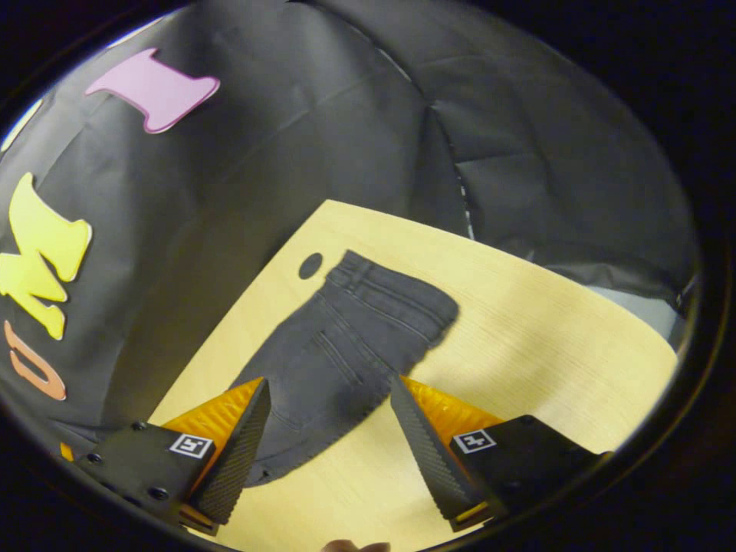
Prompt: How far into the scene is the point at [116, 272], counting from the camera?
Response: Approximately 11.4 inches.

Prompt: How far into the scene is the wooden table seen at [525, 336], counting from the camera?
Response: Estimated at 6.8 inches.

Prompt: What's the camera depth reading for the point at [405, 363]?
Response: Depth: 8.3 inches.

Prompt: Which is the more distant of the point at [240, 162] and the point at [173, 201]?
Response: The point at [240, 162] is further.

Prompt: Given the point at [349, 243] and the point at [399, 256], return the one farther from the camera.
Response: The point at [349, 243].

Prompt: how far is it the wooden table seen at [525, 336] to the point at [399, 256]
Response: It comes to 7.7 inches.

Prompt: How far away does the point at [519, 282] sit from the point where this was shot?
Response: It's 8.2 inches away.

Prompt: How far is the point at [405, 363] away from the point at [349, 243]?
Response: Approximately 9.7 inches.

